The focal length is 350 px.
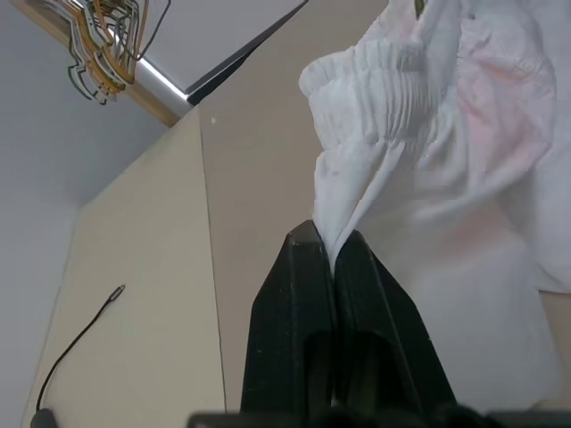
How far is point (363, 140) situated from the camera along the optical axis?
90mm

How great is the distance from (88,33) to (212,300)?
21.43 inches

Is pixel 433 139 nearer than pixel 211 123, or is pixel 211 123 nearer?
pixel 433 139

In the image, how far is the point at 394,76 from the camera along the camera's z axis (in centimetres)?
9.8

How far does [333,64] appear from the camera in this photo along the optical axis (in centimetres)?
10.2

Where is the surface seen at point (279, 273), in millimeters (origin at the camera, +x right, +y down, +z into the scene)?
(-1, 12, 71)

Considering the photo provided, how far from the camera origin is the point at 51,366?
0.570m

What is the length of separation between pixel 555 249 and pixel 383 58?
0.517 feet

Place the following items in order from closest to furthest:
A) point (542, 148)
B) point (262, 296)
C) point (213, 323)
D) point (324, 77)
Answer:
point (262, 296) → point (324, 77) → point (542, 148) → point (213, 323)

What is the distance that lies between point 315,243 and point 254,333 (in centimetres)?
2.2

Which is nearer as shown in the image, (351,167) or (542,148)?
(351,167)

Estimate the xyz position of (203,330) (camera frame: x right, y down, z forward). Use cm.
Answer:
(-8.8, 12.9, 39.0)

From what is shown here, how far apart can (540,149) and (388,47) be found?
134 millimetres

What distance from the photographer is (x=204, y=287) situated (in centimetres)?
42.6

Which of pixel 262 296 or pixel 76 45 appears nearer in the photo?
pixel 262 296

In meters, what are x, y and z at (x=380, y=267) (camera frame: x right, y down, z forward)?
(0.019, 0.011, 0.070)

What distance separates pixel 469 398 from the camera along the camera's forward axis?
0.170m

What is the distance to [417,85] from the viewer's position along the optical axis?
0.338 ft

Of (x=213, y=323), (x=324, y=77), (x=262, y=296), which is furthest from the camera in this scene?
(x=213, y=323)

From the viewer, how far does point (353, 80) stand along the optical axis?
97mm

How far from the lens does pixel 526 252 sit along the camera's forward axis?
0.189 metres
